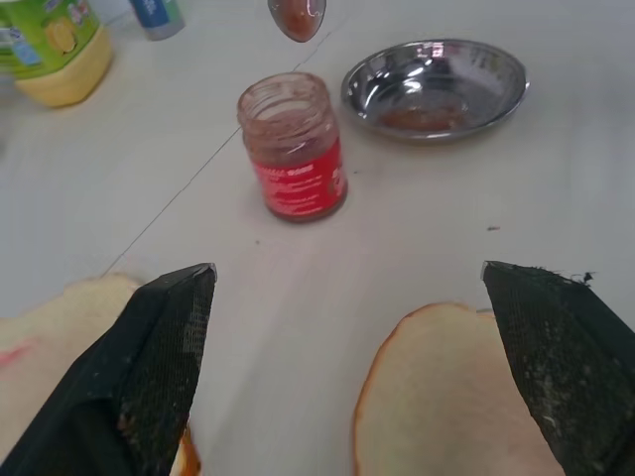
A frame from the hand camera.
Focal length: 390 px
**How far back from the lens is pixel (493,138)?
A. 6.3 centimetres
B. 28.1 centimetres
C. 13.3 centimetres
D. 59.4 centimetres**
B. 28.1 centimetres

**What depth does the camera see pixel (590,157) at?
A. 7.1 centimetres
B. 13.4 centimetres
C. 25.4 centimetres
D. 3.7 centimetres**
C. 25.4 centimetres

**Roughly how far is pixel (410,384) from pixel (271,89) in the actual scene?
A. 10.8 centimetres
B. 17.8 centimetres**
B. 17.8 centimetres

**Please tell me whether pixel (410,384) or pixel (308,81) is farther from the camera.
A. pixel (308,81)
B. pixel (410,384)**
A. pixel (308,81)

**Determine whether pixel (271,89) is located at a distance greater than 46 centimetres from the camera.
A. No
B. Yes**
A. No

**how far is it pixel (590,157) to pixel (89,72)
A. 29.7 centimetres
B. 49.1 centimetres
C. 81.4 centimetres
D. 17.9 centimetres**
B. 49.1 centimetres

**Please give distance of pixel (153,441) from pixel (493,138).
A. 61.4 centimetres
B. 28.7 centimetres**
B. 28.7 centimetres

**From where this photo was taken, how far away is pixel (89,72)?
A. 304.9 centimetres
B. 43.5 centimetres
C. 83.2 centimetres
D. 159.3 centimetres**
B. 43.5 centimetres

